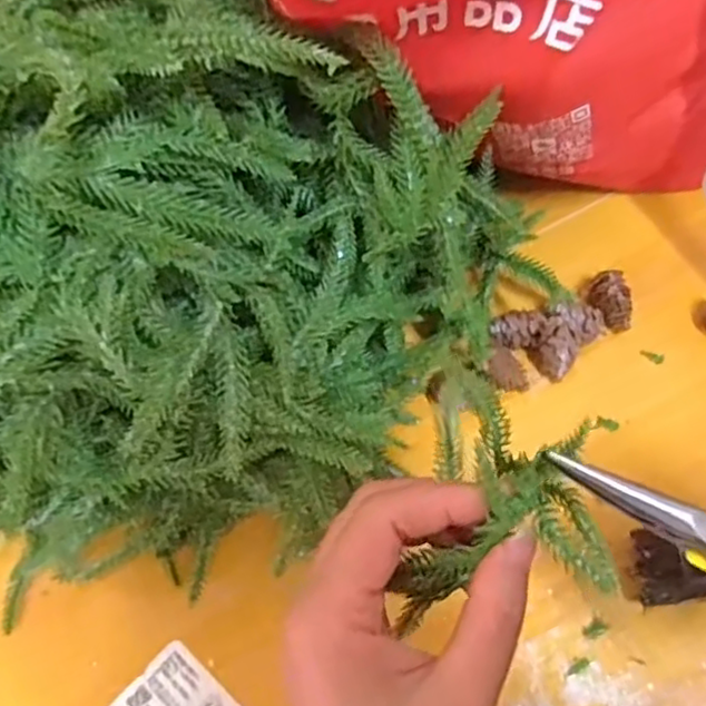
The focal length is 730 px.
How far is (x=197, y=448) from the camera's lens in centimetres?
34.1

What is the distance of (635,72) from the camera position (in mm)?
345

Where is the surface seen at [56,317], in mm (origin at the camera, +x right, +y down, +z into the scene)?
(-105, -11, 294)

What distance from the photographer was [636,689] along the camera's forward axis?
33.6cm

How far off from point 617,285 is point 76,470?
0.291 meters

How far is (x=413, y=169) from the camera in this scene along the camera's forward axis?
0.320 meters

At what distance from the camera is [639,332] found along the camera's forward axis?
0.411 meters

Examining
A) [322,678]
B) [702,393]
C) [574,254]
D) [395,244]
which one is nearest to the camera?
[322,678]

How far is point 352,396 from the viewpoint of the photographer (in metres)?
0.407

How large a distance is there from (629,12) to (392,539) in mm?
252

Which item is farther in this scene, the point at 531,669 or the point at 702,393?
the point at 702,393

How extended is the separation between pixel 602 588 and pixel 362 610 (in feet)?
0.686

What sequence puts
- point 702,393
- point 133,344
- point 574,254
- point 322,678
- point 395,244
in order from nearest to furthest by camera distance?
point 322,678 < point 133,344 < point 395,244 < point 702,393 < point 574,254

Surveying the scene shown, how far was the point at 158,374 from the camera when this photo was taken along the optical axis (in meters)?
0.296

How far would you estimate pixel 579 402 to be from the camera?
0.399 meters

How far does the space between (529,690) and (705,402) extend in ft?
0.608

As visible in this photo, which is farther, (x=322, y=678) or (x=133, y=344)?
(x=133, y=344)

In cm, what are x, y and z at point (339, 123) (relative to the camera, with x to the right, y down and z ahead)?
(-0.3, -9.7, 32.7)

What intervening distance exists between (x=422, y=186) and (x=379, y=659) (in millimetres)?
200

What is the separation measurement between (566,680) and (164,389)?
9.30 inches

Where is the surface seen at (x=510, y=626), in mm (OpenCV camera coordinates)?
(46, 79, 201)

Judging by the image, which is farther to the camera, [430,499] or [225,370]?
[225,370]

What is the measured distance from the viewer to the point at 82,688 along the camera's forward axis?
396 millimetres
